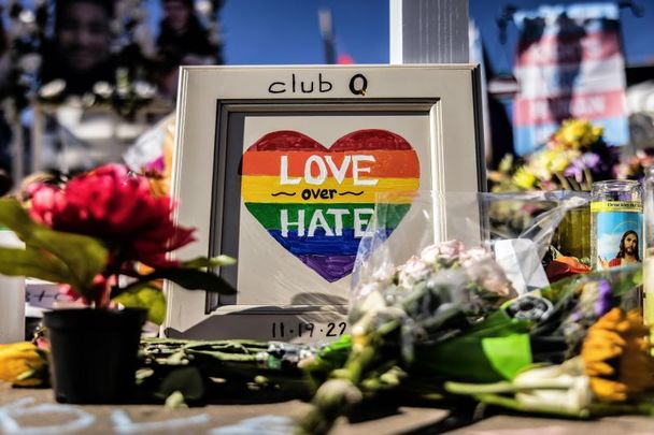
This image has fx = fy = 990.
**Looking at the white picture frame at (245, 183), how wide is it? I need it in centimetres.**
34.9

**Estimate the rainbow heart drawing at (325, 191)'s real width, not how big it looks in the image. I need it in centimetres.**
20.9

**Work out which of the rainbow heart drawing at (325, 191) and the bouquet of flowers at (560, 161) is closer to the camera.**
rainbow heart drawing

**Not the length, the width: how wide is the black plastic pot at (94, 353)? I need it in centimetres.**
8.9

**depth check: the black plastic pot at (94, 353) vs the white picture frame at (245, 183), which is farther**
white picture frame

